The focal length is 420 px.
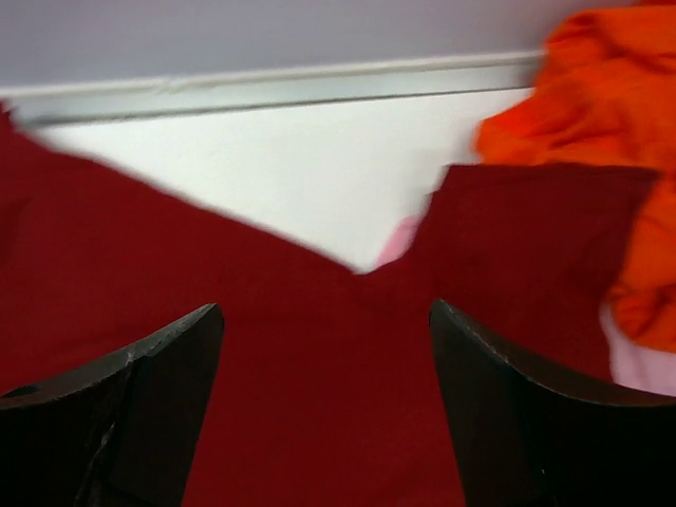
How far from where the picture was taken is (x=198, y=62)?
0.343 metres

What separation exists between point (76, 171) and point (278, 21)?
0.691 ft

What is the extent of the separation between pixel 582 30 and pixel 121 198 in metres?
0.369

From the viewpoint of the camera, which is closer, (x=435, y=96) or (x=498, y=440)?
(x=498, y=440)

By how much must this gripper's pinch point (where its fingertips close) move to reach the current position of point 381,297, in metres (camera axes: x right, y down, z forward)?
(0.036, 0.011, 0.160)

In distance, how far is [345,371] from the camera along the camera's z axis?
311mm

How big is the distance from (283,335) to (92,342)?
159mm

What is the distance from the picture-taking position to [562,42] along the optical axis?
0.968ft

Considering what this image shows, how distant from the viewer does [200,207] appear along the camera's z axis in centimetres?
34.0

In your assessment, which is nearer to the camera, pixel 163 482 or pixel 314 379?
pixel 163 482

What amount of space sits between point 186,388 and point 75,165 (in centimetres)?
32.2

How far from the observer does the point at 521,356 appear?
0.302 ft

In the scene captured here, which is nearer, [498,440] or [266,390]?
[498,440]

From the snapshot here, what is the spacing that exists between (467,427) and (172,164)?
0.323 m

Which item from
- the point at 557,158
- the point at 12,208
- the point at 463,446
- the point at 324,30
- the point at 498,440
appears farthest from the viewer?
the point at 12,208

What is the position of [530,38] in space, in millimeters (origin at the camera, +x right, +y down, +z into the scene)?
(148, -170, 321)

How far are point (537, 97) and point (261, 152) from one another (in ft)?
0.700

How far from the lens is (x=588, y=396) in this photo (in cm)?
6.4

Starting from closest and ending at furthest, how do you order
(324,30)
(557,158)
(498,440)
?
(498,440), (557,158), (324,30)

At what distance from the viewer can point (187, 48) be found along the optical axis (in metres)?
0.322

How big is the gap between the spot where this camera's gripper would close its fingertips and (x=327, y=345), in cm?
17.1

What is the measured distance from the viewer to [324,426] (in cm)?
30.9

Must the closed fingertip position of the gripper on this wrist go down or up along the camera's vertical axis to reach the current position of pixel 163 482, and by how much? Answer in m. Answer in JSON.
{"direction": "down", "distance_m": 0.035}

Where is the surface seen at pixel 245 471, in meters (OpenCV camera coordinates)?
(-0.071, 0.162, 0.313)

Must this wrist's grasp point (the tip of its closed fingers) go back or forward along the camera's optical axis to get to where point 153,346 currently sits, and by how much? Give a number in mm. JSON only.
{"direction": "back", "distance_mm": 50}

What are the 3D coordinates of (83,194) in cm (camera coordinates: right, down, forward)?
(-21.5, -5.2, 34.7)

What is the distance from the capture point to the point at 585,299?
273 mm
